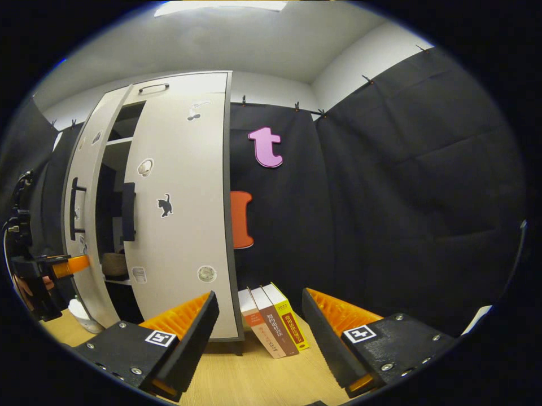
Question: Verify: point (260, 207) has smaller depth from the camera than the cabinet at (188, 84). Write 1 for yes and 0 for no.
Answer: 0

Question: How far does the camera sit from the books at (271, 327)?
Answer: 38.7 cm

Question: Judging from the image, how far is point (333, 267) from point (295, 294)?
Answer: 26.7 cm

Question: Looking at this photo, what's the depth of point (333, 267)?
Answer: 90.7 cm

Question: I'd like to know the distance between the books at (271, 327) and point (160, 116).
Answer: 74.4 cm

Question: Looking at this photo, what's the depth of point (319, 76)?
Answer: 182.0 cm

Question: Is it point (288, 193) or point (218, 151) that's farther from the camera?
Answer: point (288, 193)

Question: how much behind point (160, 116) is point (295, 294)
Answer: 44.9 cm

